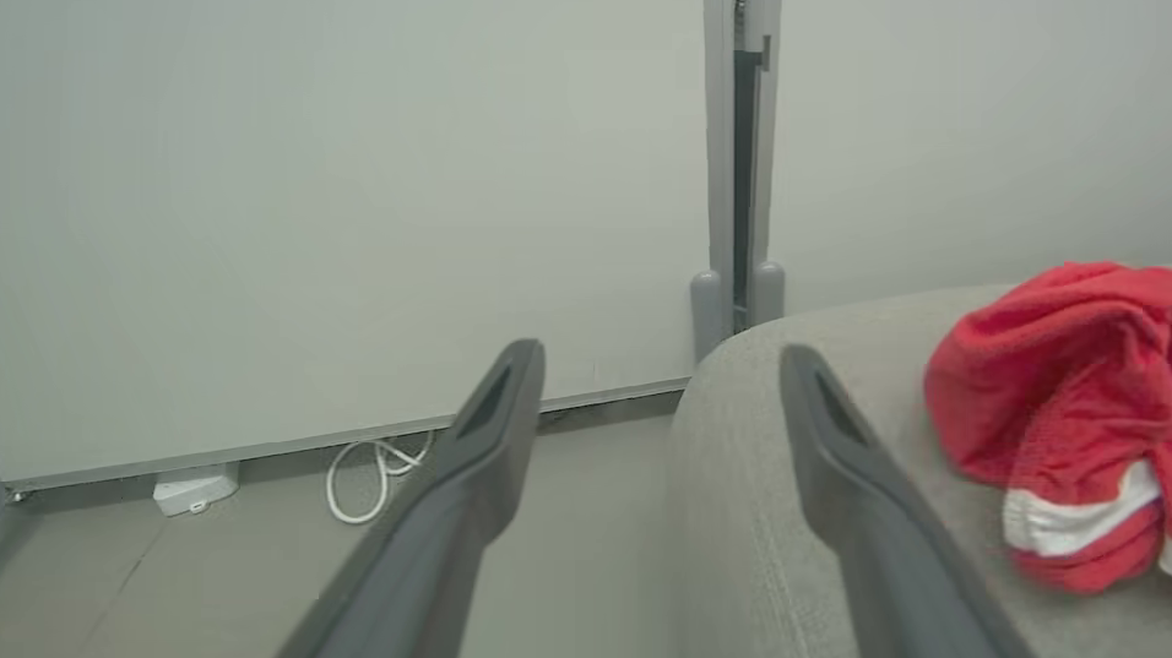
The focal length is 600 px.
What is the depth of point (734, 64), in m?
0.61
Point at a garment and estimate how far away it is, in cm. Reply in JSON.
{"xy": [1110, 400], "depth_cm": 21.6}
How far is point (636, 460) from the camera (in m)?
0.81
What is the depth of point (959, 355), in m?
0.25
